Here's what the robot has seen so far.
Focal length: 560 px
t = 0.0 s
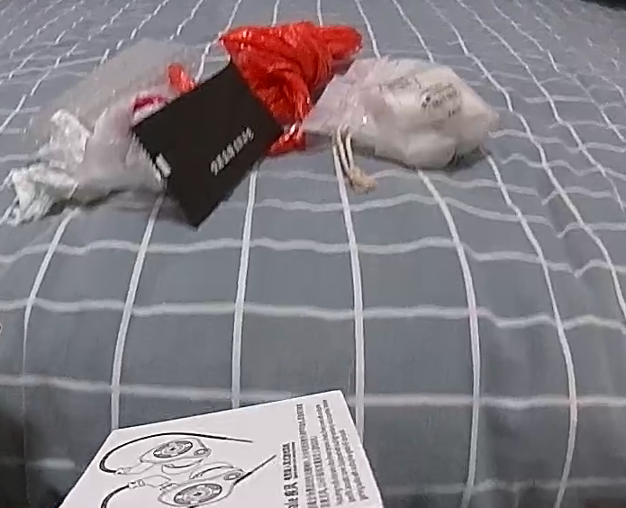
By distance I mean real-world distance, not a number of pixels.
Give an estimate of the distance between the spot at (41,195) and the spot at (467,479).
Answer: Around 259 mm
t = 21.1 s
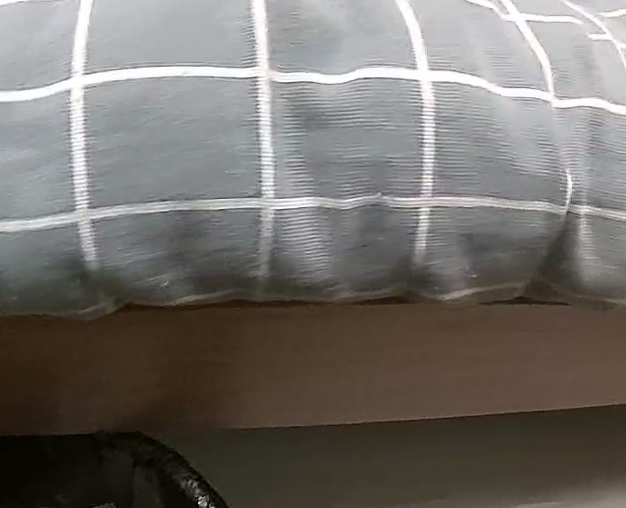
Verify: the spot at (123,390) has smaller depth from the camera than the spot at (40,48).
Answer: No
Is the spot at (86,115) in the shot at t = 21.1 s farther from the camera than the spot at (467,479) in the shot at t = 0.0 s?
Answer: No
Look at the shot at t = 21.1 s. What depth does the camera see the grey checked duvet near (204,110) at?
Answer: Around 141 mm
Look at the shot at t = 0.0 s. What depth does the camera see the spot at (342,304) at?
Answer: Around 230 mm
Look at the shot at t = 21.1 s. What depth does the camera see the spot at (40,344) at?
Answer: Around 207 mm
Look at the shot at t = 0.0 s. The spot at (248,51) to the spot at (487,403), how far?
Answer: Around 257 mm
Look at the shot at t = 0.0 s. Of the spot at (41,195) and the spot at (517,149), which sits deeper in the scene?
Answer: The spot at (517,149)
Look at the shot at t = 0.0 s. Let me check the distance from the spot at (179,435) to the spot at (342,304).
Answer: Around 112 mm
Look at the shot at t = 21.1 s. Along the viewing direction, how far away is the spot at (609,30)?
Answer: Around 192 mm
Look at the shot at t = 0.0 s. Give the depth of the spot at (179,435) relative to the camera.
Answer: Around 130 mm
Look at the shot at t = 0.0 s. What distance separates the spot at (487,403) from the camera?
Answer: Around 212 mm
